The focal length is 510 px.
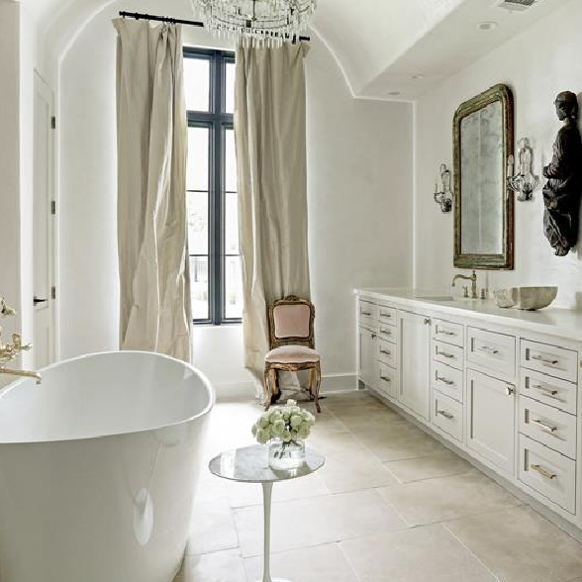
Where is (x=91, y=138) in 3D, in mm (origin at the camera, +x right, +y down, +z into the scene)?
(-1656, -1271, 4119)

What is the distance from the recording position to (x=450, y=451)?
3410 millimetres

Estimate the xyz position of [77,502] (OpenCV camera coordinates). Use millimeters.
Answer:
(-677, 668, 1618)

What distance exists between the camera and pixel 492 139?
376cm

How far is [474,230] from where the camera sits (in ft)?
13.2

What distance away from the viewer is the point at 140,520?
1.76m

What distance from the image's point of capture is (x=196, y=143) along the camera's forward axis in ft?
14.9

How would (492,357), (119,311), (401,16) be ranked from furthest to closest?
(119,311)
(401,16)
(492,357)

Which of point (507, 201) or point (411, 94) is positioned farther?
point (411, 94)

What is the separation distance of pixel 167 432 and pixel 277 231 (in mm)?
2878

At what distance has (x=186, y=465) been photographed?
6.34 feet

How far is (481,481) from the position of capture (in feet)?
9.80

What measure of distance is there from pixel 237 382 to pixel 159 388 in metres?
1.63

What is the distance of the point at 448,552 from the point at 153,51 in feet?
13.1

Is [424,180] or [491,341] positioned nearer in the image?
[491,341]

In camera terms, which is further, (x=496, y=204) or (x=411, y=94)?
(x=411, y=94)

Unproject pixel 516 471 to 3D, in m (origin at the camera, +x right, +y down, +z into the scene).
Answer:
(1.17, 0.93, 2.72)

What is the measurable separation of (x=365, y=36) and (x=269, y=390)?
3.00m

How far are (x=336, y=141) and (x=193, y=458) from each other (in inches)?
139

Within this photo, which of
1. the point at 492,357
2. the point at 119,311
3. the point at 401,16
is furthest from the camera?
the point at 119,311

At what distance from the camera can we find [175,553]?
2.01 metres

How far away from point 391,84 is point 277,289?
2062 mm

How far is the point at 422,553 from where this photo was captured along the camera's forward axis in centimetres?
226
